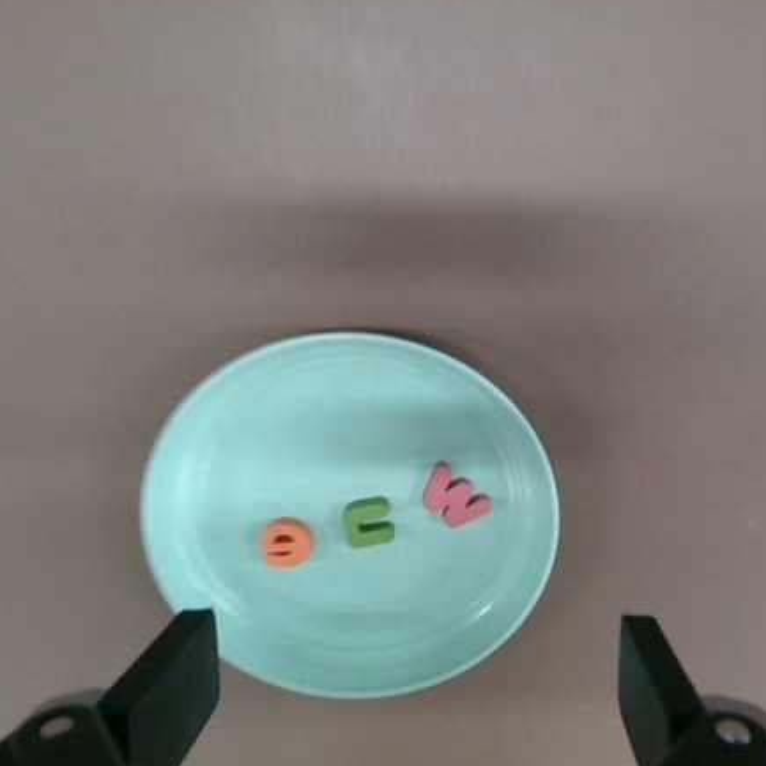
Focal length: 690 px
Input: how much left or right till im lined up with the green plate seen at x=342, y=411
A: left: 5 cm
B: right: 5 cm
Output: A: left: 5 cm
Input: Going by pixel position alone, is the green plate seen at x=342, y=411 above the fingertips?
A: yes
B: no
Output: A: yes
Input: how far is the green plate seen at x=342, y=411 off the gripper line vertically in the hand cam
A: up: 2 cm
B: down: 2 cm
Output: A: up: 2 cm
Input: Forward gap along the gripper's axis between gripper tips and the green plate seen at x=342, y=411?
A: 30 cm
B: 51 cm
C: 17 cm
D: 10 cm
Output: C: 17 cm
